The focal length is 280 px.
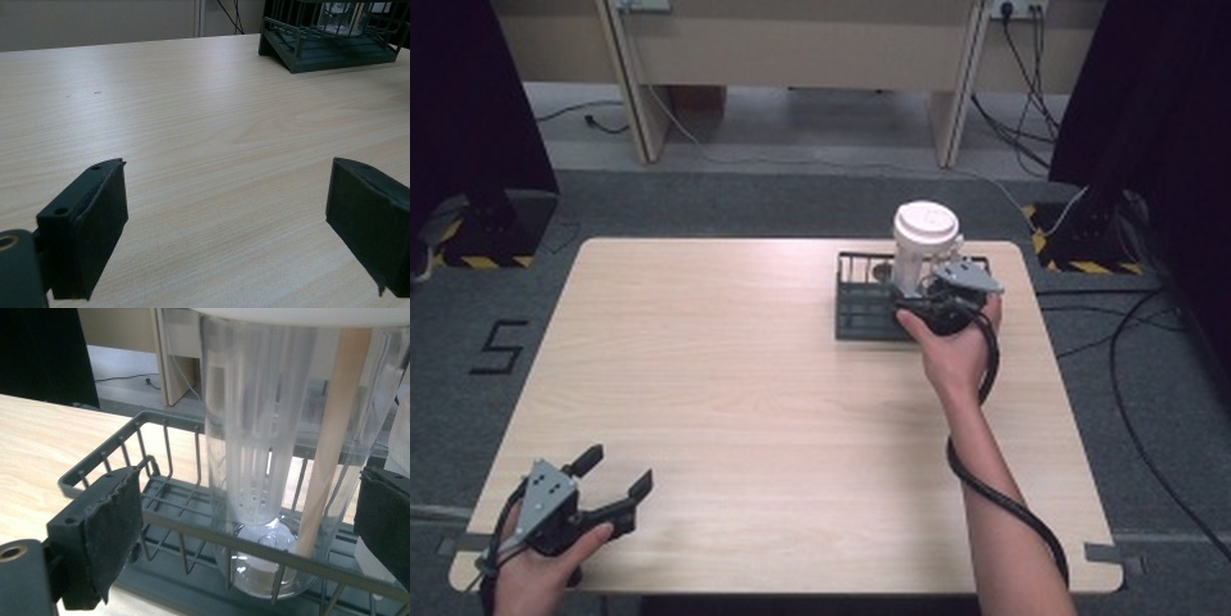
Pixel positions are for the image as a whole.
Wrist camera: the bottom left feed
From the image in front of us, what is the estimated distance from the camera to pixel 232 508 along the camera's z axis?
0.405 ft

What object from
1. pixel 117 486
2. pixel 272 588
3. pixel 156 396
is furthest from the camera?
pixel 156 396

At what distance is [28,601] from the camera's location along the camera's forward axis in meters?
0.048

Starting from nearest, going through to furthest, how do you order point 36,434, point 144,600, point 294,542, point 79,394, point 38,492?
point 294,542, point 144,600, point 38,492, point 36,434, point 79,394

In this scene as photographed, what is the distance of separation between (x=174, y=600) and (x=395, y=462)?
167 mm

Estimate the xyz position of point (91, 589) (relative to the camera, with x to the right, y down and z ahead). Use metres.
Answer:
(-0.027, 0.031, 0.069)

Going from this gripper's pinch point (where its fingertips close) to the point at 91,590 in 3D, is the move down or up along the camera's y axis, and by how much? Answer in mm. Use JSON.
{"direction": "down", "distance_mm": 25}

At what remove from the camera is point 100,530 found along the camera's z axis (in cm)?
7.1

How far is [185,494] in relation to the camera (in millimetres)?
239

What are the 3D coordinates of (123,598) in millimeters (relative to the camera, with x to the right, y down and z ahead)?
(-61, 103, 213)

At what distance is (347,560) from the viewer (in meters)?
0.187

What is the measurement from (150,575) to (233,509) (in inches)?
4.61

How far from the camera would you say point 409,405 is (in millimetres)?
93

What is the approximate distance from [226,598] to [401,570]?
139 mm

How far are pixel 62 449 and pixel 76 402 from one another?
47.19 inches

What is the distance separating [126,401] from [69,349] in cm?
66.3

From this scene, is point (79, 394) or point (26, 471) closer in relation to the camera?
point (26, 471)

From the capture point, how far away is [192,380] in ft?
6.137

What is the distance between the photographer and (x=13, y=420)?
1.412ft

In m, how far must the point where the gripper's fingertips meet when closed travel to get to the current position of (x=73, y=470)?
0.108

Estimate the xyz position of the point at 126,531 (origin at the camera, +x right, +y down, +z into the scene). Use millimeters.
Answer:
(-23, 21, 85)

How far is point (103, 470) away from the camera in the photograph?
12.90 inches

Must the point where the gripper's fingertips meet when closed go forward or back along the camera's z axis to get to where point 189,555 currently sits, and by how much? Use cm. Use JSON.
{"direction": "forward", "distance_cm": 10.0}

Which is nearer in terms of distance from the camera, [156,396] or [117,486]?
[117,486]

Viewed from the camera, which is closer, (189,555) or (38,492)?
(189,555)

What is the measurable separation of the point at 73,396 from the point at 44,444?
3.811 feet

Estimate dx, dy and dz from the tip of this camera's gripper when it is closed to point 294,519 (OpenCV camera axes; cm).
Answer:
(2.1, 1.7, 0.3)
